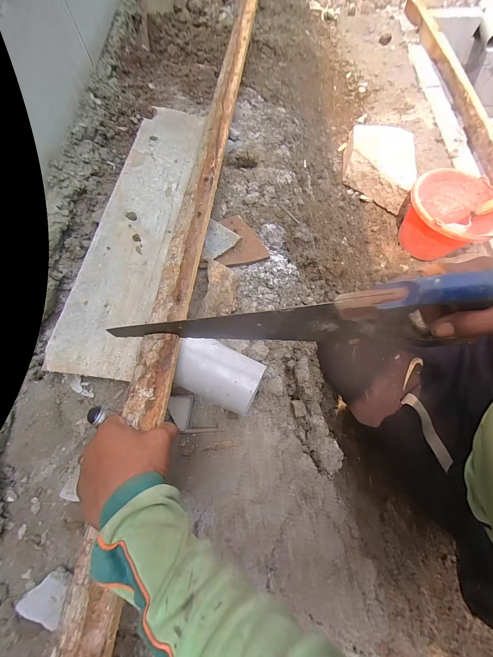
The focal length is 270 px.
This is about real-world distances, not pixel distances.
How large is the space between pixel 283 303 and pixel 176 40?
1.264 metres

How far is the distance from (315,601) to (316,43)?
6.094ft

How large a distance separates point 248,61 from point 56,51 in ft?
2.340

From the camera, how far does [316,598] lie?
0.365 m

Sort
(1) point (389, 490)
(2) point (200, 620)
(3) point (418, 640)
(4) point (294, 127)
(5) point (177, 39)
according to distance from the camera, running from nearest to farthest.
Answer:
(2) point (200, 620), (3) point (418, 640), (1) point (389, 490), (4) point (294, 127), (5) point (177, 39)

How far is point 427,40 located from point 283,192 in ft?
4.452

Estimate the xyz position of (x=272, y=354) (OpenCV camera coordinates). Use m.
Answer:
(0.048, 0.047, 0.488)

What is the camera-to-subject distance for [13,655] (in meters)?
0.363

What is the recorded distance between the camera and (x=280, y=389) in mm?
463

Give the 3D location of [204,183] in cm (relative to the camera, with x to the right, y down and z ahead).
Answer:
(-8.2, -28.4, 52.3)

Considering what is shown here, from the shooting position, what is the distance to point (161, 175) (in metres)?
0.600

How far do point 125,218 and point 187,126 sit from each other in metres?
0.302

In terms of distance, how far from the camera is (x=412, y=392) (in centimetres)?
43.1

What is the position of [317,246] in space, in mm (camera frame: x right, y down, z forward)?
(179, -207, 675)

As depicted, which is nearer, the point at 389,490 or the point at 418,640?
the point at 418,640

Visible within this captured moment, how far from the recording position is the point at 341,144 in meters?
1.013

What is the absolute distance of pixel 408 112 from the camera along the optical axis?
108.5 cm

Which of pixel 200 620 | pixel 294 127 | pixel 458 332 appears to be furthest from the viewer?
pixel 294 127

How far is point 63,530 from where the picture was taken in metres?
0.412

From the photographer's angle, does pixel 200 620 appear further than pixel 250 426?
No

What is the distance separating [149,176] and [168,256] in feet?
0.898

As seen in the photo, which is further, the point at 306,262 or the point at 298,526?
the point at 306,262

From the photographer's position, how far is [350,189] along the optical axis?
0.923 meters
